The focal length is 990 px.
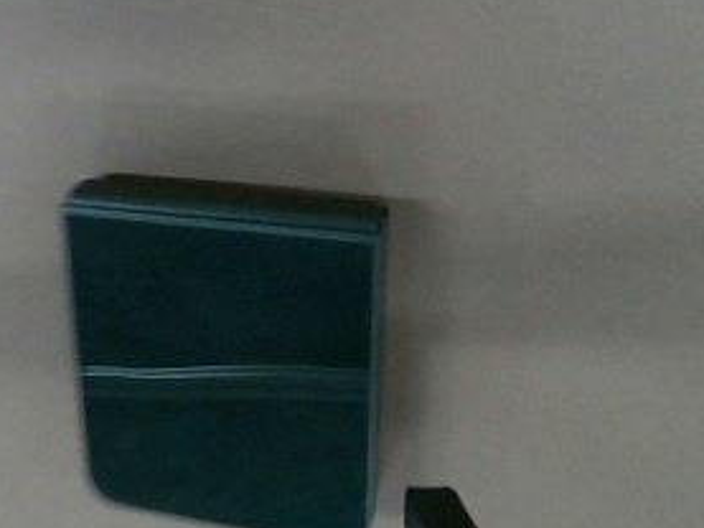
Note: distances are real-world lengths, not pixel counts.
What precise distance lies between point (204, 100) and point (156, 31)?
1.8 cm

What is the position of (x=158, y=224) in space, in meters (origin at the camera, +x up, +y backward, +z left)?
(0.008, -0.199, 0.039)

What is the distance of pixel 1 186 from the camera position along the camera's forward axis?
0.748ft

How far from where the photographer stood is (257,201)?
203mm

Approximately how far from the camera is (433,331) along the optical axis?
0.224 meters

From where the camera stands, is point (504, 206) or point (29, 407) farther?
point (29, 407)

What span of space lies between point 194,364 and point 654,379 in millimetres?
95

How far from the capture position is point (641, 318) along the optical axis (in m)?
0.214

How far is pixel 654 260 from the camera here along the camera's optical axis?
0.208 metres

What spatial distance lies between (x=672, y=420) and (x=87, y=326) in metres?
0.125

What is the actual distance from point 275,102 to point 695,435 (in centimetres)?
11.1

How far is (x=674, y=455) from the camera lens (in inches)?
8.88

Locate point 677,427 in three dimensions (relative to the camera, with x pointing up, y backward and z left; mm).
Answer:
(-33, -223, -66)

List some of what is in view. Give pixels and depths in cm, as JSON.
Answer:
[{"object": "phone", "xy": [224, 366], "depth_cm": 21.2}]

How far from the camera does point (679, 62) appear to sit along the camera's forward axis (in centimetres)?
19.0

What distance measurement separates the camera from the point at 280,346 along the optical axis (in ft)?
0.678

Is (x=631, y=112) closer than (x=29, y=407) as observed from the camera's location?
Yes

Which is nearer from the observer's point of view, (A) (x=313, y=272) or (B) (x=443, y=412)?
(A) (x=313, y=272)
